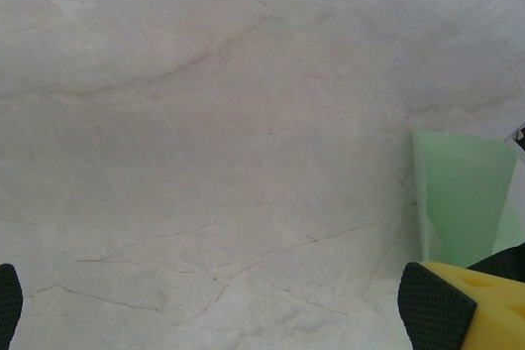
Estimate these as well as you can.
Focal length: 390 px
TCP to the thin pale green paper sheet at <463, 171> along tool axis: 212 millimeters
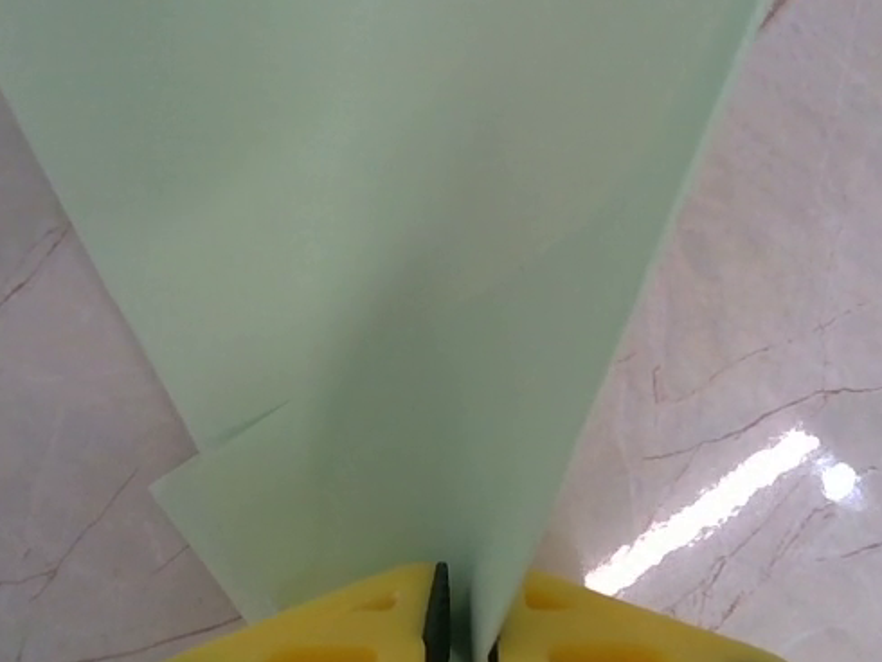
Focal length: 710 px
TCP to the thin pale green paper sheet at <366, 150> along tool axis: 25 millimeters
